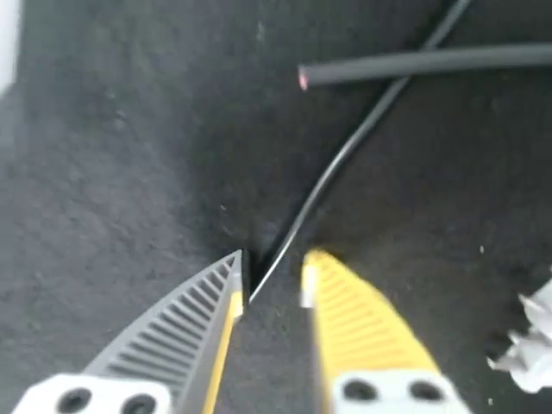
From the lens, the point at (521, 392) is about 15.1 cm away.
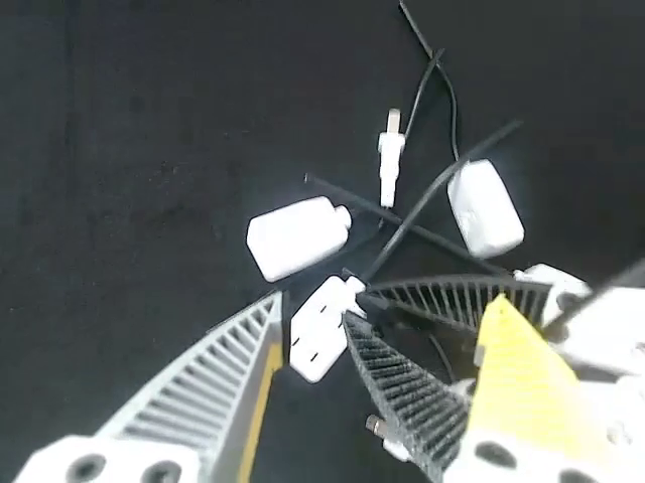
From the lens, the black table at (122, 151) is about 27.3 cm away.
